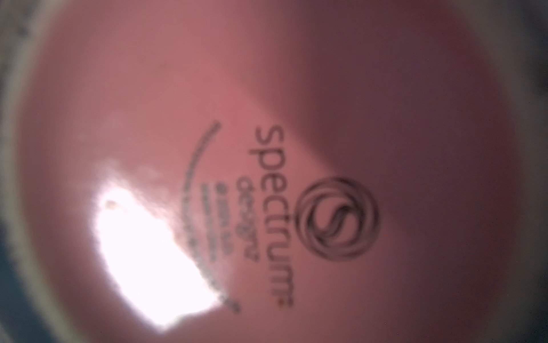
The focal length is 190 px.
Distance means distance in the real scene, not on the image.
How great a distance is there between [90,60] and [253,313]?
46 millimetres

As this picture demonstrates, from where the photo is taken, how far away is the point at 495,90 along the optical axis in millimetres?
28

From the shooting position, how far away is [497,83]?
0.028 meters

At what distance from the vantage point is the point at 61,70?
32 mm

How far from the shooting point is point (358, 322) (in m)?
0.029

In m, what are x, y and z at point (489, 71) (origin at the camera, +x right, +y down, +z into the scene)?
(0.032, -0.012, 0.028)

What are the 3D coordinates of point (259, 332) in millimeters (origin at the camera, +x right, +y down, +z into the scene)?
(-2, 25, 31)

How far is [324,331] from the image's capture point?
0.030m

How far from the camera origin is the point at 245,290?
0.030 metres

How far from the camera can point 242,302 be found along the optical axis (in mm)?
30

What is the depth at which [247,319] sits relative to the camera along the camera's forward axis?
31 millimetres

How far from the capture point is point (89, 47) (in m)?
0.031

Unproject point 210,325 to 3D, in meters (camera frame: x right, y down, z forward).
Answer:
(-0.011, 0.025, 0.032)
